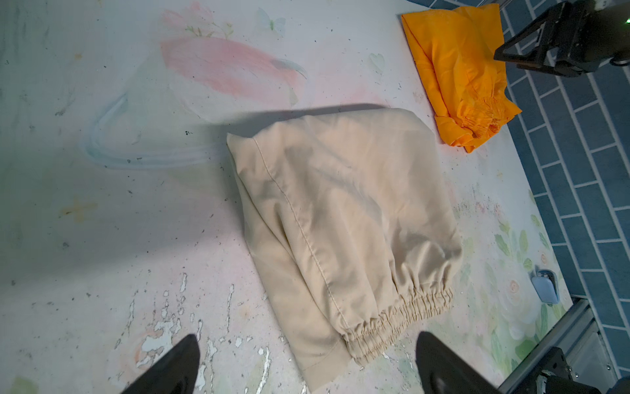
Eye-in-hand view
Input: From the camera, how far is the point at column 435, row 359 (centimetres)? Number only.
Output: 7.7
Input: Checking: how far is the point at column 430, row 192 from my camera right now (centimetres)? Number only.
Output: 31.7
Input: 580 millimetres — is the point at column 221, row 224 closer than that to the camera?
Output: yep
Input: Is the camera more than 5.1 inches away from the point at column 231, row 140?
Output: yep
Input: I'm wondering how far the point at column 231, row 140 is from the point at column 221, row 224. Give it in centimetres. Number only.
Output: 8.4
